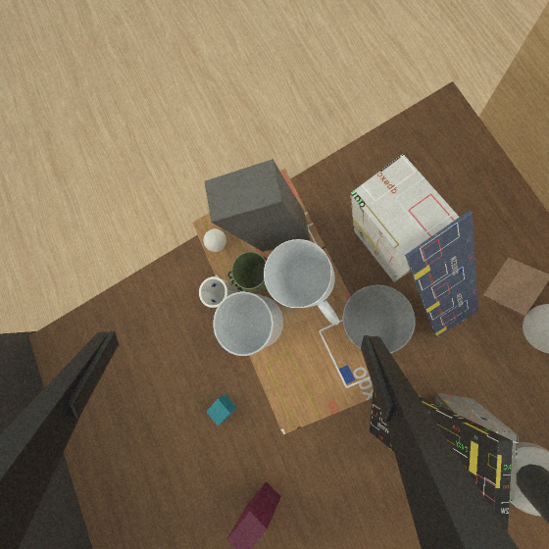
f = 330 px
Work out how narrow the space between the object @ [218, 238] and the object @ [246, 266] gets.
6 cm.
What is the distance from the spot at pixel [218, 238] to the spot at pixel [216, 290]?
10 cm.
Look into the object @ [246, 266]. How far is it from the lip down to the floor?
8 cm.
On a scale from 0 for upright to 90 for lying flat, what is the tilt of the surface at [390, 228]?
90 degrees.
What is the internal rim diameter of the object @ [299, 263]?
10 cm.
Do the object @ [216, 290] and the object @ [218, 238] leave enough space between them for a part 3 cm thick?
Yep.
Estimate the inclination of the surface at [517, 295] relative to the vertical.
76 degrees.
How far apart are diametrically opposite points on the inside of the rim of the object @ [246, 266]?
6 cm.
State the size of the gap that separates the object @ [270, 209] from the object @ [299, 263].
2 cm.
